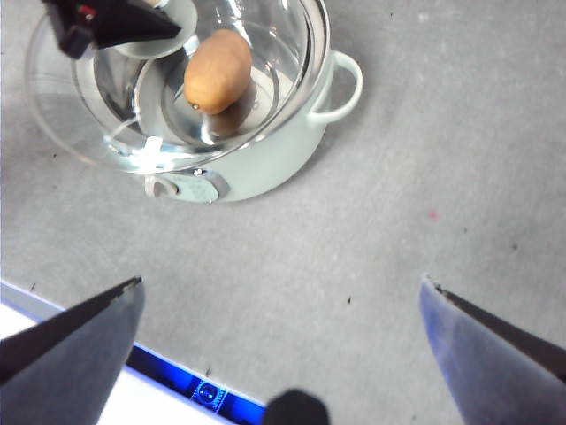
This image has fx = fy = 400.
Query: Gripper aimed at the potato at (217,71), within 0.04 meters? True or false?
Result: False.
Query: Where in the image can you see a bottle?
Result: No bottle in view, so I can't say.
